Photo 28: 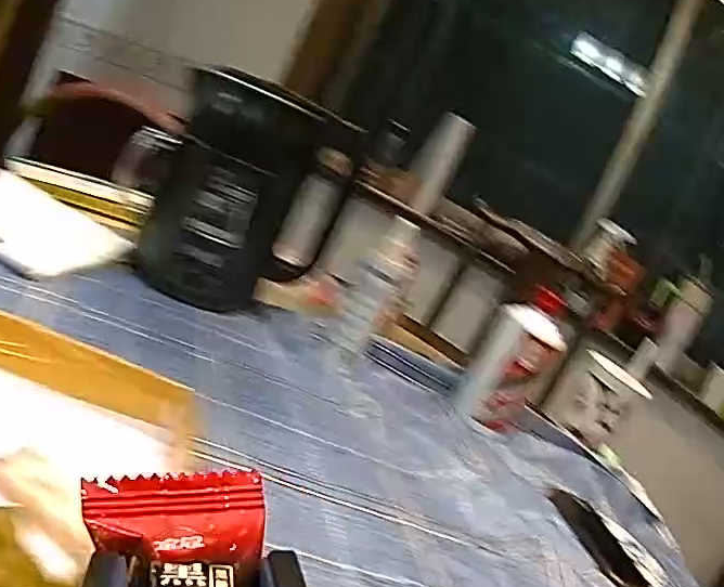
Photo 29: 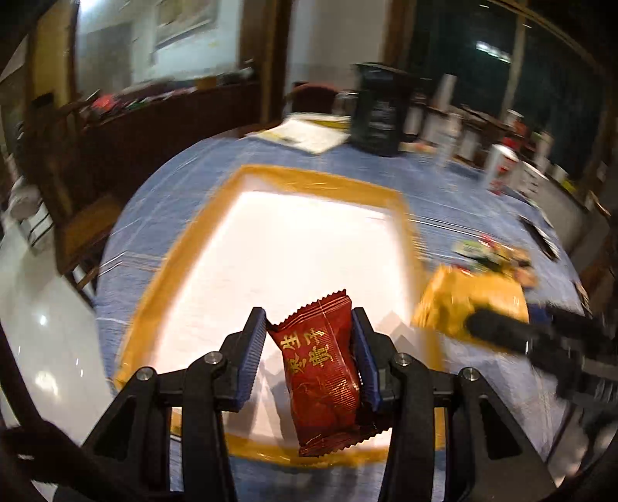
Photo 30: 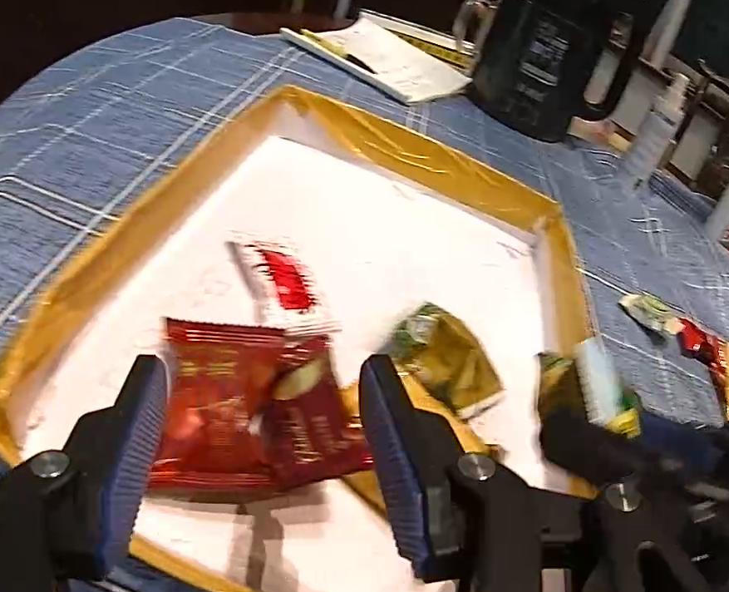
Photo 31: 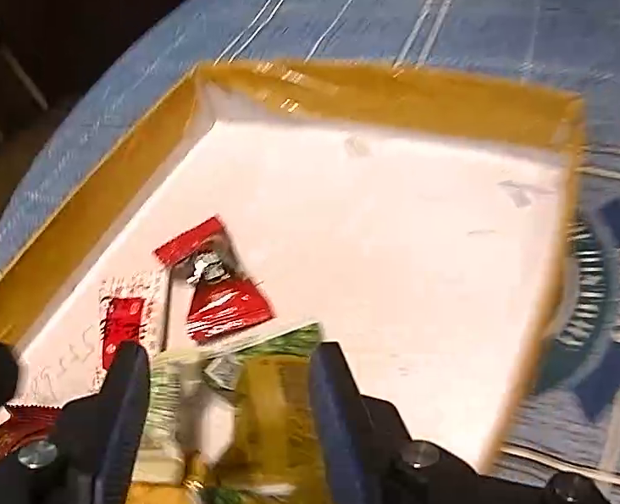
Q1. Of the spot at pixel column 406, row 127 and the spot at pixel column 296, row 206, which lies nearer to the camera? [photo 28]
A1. The spot at pixel column 296, row 206

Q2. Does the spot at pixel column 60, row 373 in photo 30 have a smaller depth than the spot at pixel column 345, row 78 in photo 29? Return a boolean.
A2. True

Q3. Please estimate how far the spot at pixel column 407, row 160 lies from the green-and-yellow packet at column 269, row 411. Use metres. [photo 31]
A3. 0.15 m

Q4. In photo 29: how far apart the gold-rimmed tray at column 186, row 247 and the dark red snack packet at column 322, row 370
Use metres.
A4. 0.17 m

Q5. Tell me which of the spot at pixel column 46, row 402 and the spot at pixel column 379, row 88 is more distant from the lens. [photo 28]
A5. The spot at pixel column 379, row 88

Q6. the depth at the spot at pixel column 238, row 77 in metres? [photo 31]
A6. 0.29 m

